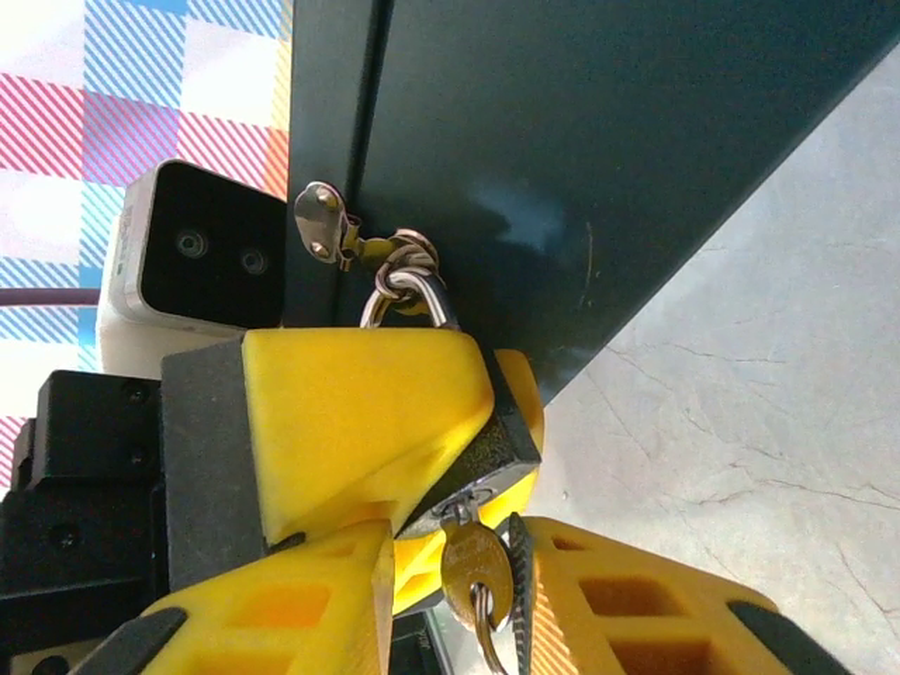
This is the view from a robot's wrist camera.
By how much, and which way, is the point seen at <476, 570> off to the side of the gripper? Answer in cm. Reply in plain English.

About 0.4 cm to the right.

In the eye-in-hand camera, how far vertically is the dark grey padlock seen at <509, 439> from the gripper's approach line? Answer in cm. Reply in plain English.

You need 2.2 cm up.

Give the straight-line distance between the blue painted box seen at <591, 141> and the tool tip. Answer in cm. Reply in plain English.

My estimate: 6.8 cm.

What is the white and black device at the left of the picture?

Camera

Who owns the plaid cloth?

I can't tell from the photo who owns it.

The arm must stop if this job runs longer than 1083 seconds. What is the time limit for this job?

1083 seconds

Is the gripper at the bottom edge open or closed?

It is partly open, with a gap between its fingers.

